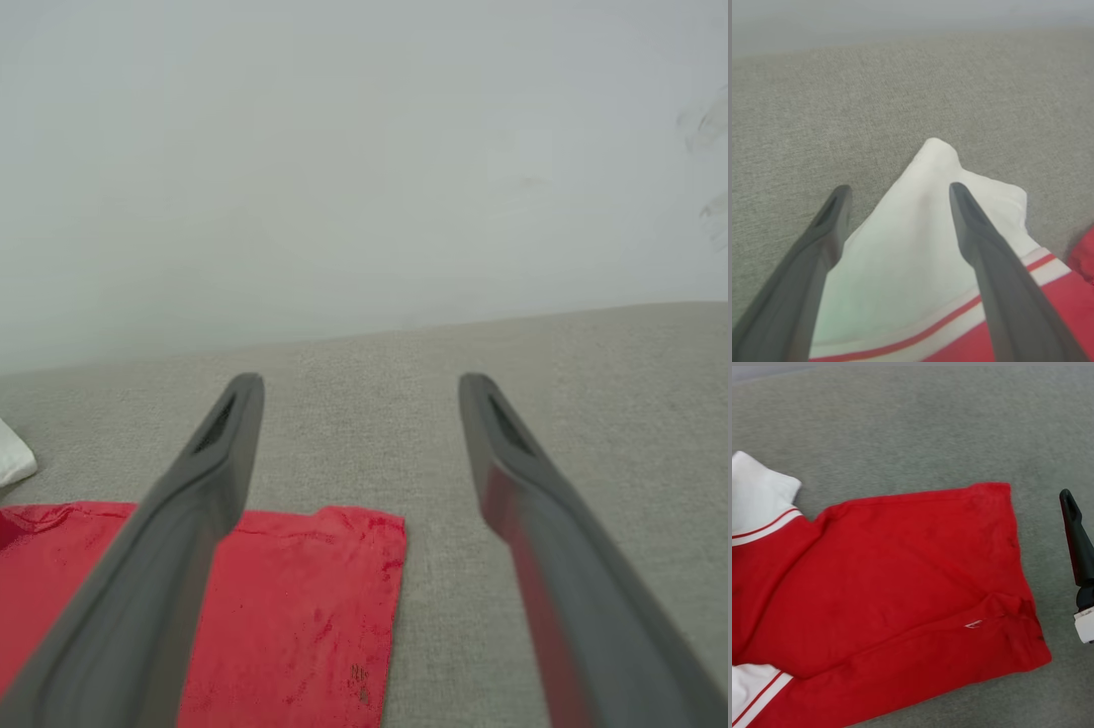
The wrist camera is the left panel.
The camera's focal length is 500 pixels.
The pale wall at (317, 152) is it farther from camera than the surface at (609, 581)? yes
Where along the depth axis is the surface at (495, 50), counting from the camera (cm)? 45.7 centimeters
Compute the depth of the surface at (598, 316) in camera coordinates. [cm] 41.1 centimeters
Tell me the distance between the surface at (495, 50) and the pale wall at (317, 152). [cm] 19.5 centimeters
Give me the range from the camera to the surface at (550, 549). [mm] 68 millimeters
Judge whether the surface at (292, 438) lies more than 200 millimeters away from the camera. yes
